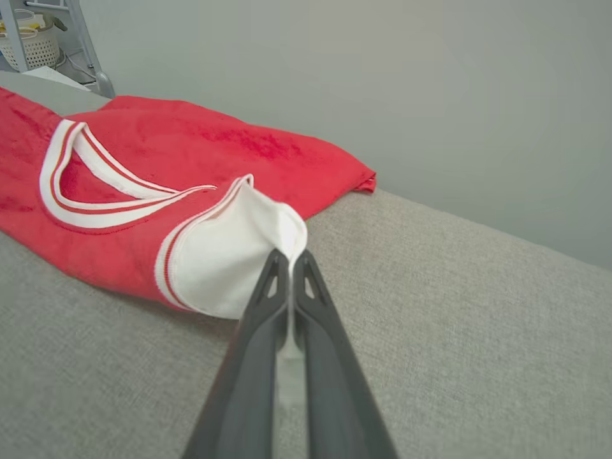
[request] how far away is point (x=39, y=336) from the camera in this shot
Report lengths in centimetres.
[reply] 18 centimetres
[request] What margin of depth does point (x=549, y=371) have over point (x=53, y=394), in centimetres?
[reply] 6 centimetres
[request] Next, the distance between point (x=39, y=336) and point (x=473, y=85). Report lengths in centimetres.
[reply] 50 centimetres
